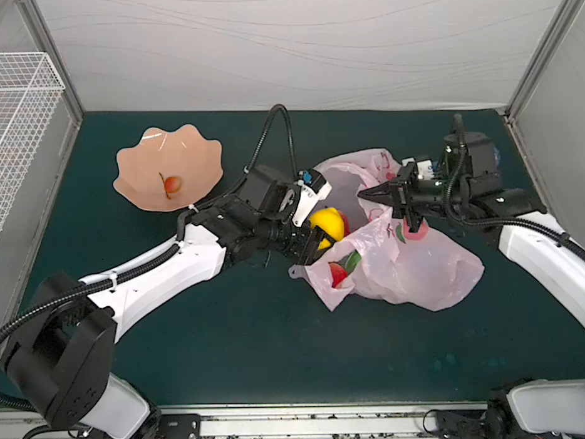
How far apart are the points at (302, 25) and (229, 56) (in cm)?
19.4
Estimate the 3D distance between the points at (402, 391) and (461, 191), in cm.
40.5
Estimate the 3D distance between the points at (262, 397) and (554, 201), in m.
0.83
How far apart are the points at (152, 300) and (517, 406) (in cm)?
52.5
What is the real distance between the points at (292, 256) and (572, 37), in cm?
84.3
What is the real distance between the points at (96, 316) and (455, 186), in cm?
49.2
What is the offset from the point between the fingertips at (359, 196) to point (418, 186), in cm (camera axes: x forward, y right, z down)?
-7.6, 8.1, -2.3
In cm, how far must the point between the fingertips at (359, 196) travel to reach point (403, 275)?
14.9
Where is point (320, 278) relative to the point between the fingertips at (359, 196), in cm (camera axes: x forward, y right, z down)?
-0.1, -6.7, 14.4
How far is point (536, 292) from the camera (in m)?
0.55
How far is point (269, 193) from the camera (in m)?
0.66
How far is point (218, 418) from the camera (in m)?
0.79
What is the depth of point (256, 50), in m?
1.12
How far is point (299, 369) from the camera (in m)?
0.83
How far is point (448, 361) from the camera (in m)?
0.84
